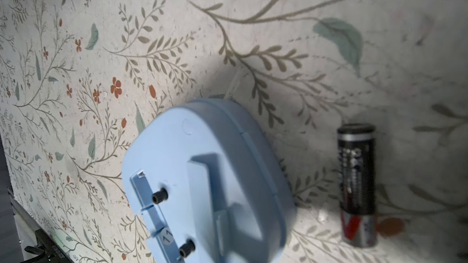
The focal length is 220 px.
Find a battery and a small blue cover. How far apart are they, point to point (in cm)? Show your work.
Battery: at (355, 134), depth ≈ 8.7 cm
Small blue cover: at (202, 152), depth ≈ 10.2 cm
Difference across the image ≈ 6.0 cm
Depth difference = 10.2 - 8.7 = 1.5 cm
Distance = sqrt(difference across the image^2 + depth difference^2) = sqrt(6.0^2 + 1.5^2) = 6.2 cm
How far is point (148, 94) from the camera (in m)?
0.174
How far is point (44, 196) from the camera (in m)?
0.384
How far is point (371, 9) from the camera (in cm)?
8.7
